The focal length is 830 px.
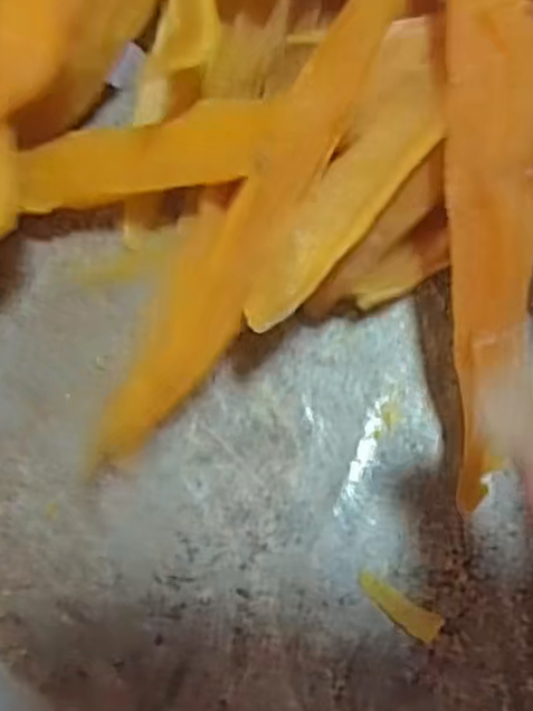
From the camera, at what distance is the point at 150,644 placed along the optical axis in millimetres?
215

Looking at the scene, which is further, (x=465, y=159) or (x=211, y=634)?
(x=211, y=634)

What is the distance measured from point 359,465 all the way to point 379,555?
23 millimetres

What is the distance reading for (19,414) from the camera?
22.7 cm

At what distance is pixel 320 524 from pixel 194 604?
38 mm

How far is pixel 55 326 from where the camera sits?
23.0 cm

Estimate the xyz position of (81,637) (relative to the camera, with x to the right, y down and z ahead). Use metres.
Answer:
(-0.048, 0.074, 0.218)

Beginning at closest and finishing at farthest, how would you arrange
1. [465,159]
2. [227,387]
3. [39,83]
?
[465,159]
[39,83]
[227,387]

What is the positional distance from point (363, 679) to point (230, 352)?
0.09 metres

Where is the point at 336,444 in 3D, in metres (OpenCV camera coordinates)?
(0.018, 0.023, 0.216)

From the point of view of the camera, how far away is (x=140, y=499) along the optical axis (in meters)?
0.22

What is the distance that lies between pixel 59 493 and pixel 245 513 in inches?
1.98

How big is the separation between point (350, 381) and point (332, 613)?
59 mm

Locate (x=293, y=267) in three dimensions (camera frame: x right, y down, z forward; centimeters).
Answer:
(0.6, -1.9, 18.1)

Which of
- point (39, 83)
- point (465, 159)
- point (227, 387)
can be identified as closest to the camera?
point (465, 159)

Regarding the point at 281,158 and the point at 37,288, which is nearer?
the point at 281,158

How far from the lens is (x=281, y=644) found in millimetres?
211

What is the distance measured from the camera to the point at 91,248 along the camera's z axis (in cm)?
23.1

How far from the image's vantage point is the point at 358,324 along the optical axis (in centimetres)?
21.8

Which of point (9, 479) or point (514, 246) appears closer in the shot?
point (514, 246)

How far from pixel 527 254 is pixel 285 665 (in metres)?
0.12

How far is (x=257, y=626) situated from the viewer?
212 millimetres

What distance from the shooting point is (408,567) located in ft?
0.69
